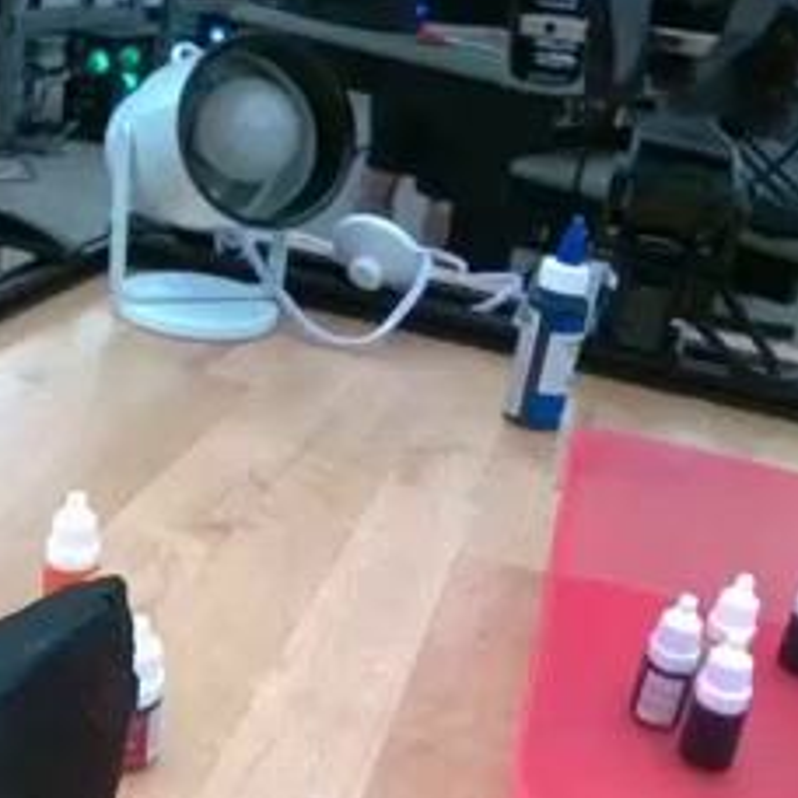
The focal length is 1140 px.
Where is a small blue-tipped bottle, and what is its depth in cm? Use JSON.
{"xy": [551, 316], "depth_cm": 60.1}
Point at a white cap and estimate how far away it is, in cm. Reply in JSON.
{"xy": [722, 684], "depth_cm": 37.3}
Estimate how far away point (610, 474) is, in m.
0.492
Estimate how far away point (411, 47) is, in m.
1.117
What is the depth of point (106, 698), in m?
0.097
